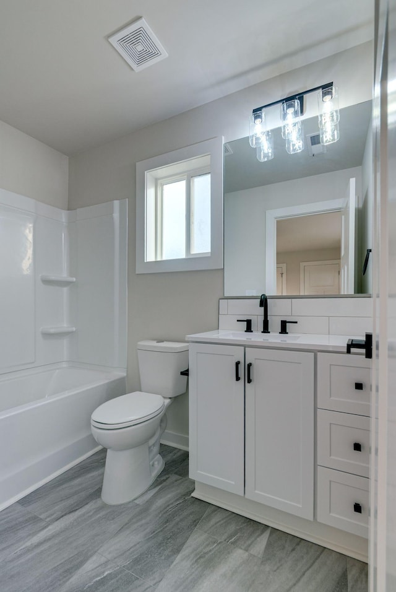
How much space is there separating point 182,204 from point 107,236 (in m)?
0.75

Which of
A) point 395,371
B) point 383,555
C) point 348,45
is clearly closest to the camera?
point 395,371

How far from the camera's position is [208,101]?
211 cm

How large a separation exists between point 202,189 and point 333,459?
192cm

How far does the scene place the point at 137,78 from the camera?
6.26ft

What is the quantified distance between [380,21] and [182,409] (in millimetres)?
2186

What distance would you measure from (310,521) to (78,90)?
290 centimetres

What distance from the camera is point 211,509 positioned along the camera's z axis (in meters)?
1.54

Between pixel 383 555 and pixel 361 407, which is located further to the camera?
pixel 361 407

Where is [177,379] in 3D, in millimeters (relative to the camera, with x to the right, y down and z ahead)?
(-144, 580, 1998)

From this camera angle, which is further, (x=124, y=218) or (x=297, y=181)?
(x=124, y=218)

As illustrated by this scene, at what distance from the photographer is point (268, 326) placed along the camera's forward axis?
1852 mm

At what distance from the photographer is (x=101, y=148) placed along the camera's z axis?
2693 millimetres

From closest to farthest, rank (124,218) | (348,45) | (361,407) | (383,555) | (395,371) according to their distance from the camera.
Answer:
1. (395,371)
2. (383,555)
3. (361,407)
4. (348,45)
5. (124,218)

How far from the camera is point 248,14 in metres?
1.48

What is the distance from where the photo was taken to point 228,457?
1.47m

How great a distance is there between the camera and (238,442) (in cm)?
144

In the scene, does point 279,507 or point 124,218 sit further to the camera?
point 124,218

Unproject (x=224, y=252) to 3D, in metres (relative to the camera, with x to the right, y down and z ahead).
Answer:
(0.19, -0.31, 2.04)

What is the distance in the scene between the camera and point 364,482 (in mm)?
1158

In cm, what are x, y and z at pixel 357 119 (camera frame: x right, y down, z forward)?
(92, -101, 165)

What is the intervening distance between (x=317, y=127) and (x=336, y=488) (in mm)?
1929

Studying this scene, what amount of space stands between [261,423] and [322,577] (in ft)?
1.96
